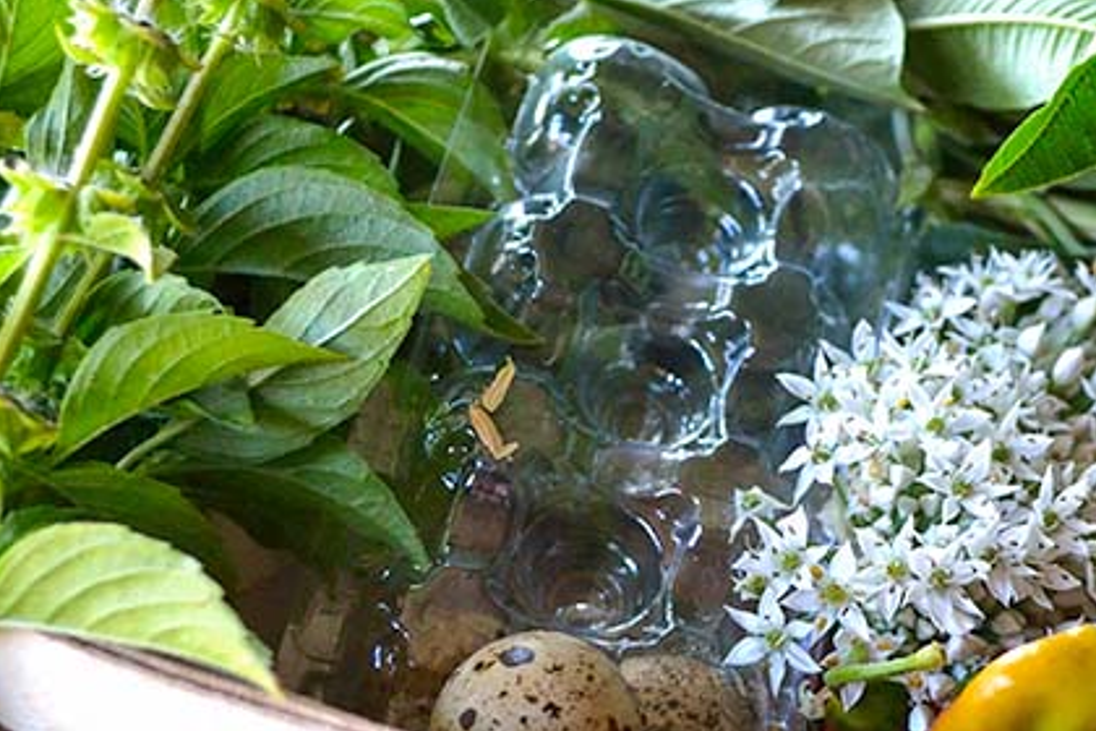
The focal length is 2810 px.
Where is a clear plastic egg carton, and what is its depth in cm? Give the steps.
Location: (622, 372)
Opposite edges: (397, 721), (773, 110)
Apparent size = sqrt((773 - 397)^2 + (721 - 110)^2) = 717 px
True size ≈ 10.8 cm
Depth = focal length * true size / apparent size = 2810 * 10.8 / 717 = 42.3 cm
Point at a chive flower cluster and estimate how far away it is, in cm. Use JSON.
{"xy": [979, 479], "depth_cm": 40.4}
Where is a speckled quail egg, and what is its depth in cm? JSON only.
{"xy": [544, 708], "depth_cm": 36.7}
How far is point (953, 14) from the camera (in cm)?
44.0
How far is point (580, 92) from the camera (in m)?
0.431
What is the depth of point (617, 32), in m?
0.447
